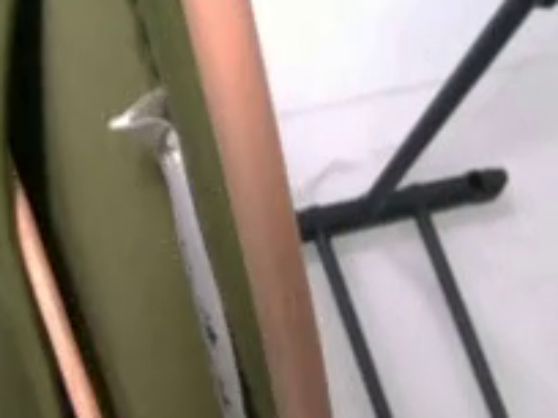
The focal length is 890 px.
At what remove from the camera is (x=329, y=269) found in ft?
3.768

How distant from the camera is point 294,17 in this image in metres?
1.295

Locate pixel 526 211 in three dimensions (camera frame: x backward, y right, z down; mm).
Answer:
(-1254, 331, 7)

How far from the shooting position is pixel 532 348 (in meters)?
1.171

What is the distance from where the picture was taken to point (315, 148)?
121.9 cm

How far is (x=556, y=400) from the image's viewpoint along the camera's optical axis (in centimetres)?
114.8

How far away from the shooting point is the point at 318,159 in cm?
121.2

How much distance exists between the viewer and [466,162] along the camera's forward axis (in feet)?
4.161

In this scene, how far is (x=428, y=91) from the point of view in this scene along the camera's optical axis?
129.5cm

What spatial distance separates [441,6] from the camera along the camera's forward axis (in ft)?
4.457
